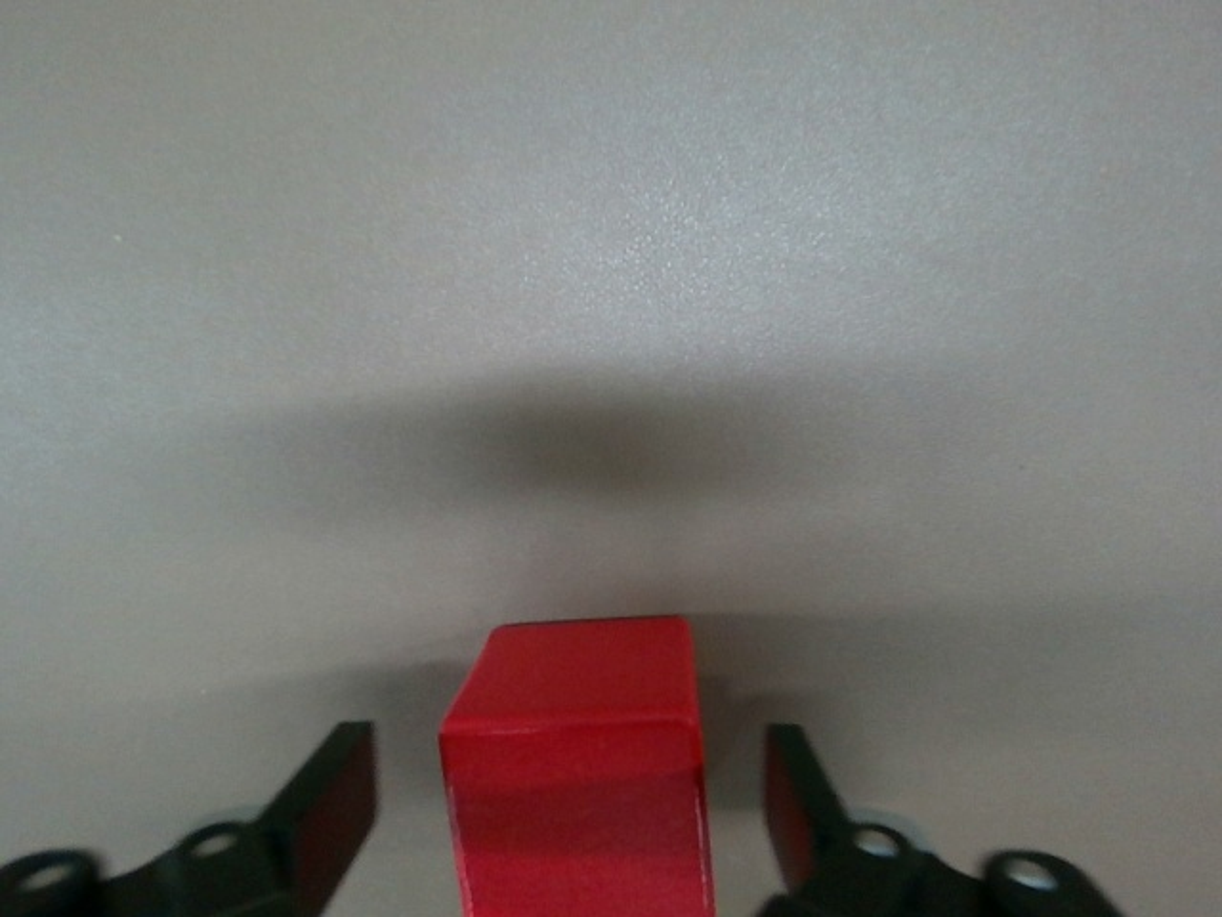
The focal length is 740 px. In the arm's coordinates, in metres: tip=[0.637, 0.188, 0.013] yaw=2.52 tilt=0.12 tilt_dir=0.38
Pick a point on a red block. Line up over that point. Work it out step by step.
Red block: at (569, 730)
Going straight down, the gripper lands at: (570, 746)
Offset right in the image ≈ 0.003 m
Offset up in the image ≈ 0.018 m
Image right, in the arm's axes = (cos(yaw), sin(yaw)) = (cos(2.52), sin(2.52)) = (-0.813, 0.582)
Image up, in the arm's axes = (-sin(yaw), cos(yaw)) = (-0.582, -0.813)
Move = offset right * image right + offset up * image up = 0.003 * (-0.813, 0.582) + 0.018 * (-0.582, -0.813) = (-0.013, -0.013) m
New position = tip + move = (0.637, 0.188) + (-0.013, -0.013) = (0.624, 0.175) m
Length of the move = sqrt((-0.013)^2 + (-0.013)^2) = 0.018 m
Lined up already (within 0.02 m)? 0.018 < 0.02, so yes
